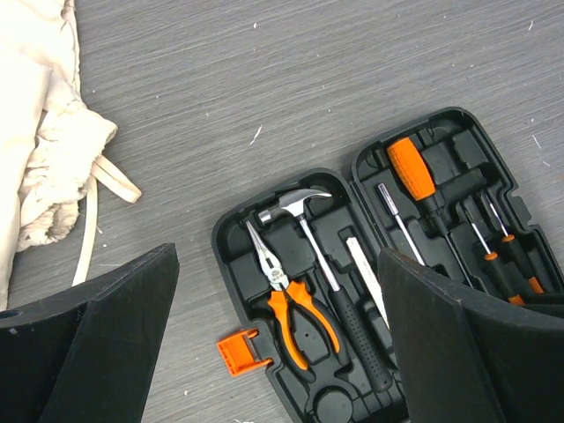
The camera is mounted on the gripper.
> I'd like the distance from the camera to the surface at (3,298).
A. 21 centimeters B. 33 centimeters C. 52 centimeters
B
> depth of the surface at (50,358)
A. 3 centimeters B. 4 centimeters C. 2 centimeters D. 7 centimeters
D
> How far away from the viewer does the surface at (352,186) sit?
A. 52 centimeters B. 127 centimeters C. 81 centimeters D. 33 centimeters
D
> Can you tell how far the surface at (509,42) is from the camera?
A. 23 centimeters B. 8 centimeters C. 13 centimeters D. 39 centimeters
D
